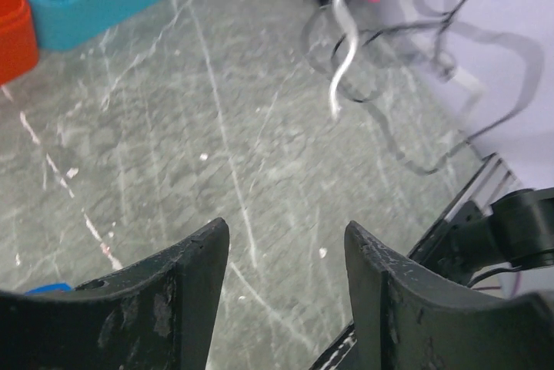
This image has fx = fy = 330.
find the forward offset of the orange tray at x=6, y=55 from the fingertips along the tool axis
The approach depth from the fingertips to the orange tray at x=6, y=55 is about 15.4 centimetres.

Must the jaws be moved left so they line up with the orange tray at x=6, y=55?
yep

